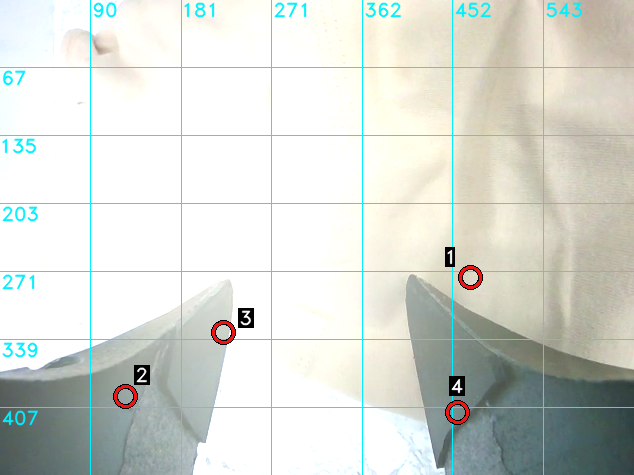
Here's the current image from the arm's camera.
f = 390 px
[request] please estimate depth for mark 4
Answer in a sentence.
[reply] Mark 4 sits about 95 millimeters away.
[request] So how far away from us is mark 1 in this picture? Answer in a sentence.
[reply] Its depth is about 143 millimeters.
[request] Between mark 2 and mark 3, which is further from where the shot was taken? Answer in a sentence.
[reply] Mark 3 is the more distant one.
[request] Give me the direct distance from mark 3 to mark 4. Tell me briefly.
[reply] Somewhere around 80 millimeters.
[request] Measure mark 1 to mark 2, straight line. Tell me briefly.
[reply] ~118 millimeters
